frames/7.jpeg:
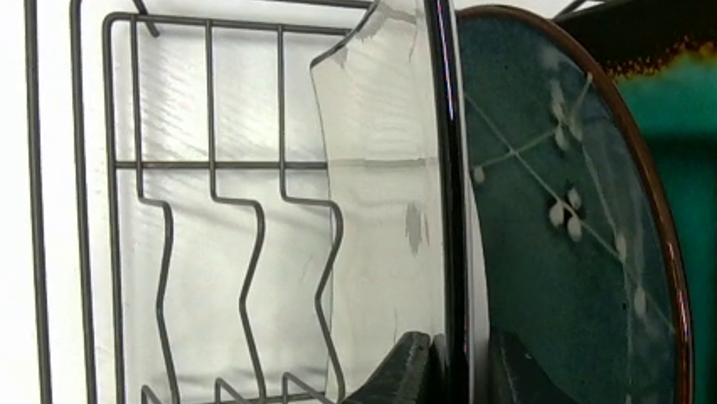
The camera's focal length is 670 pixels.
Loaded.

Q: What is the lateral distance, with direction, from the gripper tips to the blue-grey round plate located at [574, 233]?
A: Right 1.3 inches.
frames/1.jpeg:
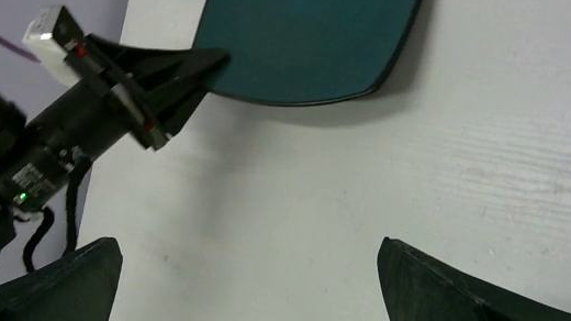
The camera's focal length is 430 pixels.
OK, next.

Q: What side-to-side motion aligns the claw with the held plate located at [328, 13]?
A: Right 2.2 inches.
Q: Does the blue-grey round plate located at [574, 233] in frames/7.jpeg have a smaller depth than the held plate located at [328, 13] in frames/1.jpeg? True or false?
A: True.
